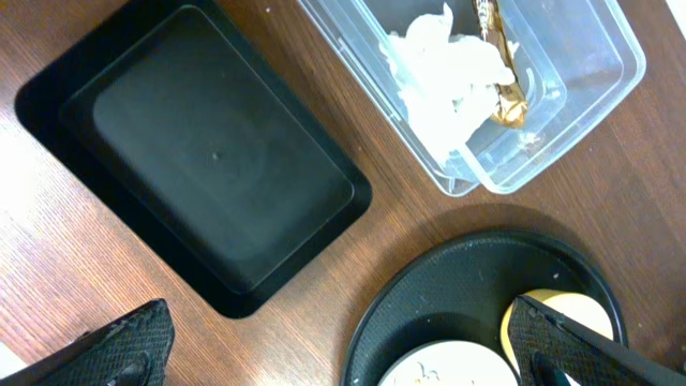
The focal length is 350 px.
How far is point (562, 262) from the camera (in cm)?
41.7
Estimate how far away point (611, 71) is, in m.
0.322
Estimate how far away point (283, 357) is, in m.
0.374
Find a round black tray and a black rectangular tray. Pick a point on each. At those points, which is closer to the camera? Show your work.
Round black tray: pixel (444, 300), depth ≈ 39.8 cm
Black rectangular tray: pixel (161, 108), depth ≈ 33.3 cm
Depths: 33.3 < 39.8
Closer to the camera: black rectangular tray
